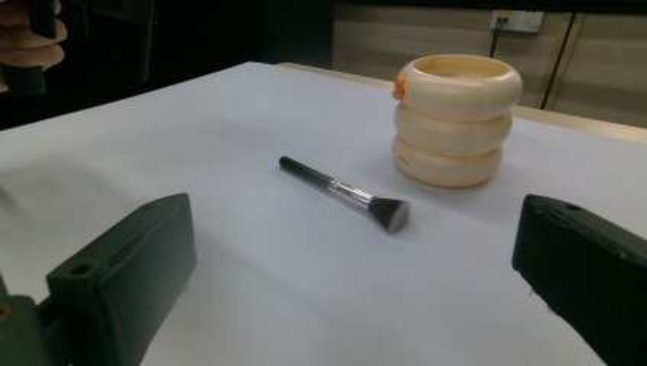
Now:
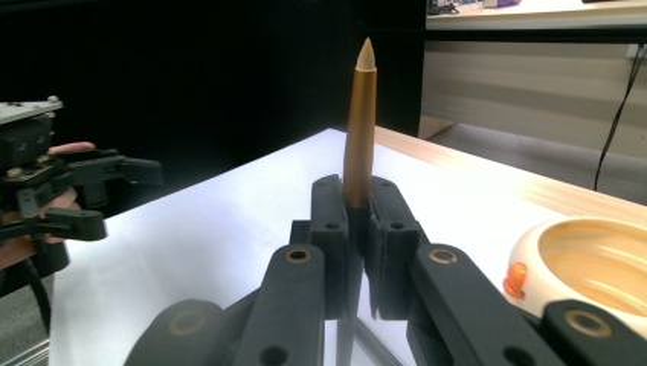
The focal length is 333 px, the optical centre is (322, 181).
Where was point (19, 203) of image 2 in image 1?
out of view
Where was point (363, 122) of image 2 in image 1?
moved
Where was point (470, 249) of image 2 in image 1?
[373, 120]
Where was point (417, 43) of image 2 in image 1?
[326, 6]
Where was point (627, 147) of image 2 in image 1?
hidden
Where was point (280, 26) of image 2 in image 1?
out of view
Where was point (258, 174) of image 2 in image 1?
[183, 92]
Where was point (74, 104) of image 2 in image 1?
out of view
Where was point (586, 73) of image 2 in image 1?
[463, 42]
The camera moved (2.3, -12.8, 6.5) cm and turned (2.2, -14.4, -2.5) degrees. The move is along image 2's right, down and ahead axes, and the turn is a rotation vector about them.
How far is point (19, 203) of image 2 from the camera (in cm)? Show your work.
Same point in image 1: out of view, so can't triangulate
Estimated depth ≈ 25.8 cm
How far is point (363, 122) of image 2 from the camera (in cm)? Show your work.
Same point in image 1: it moved, so can't triangulate
Estimated depth ≈ 8.5 cm
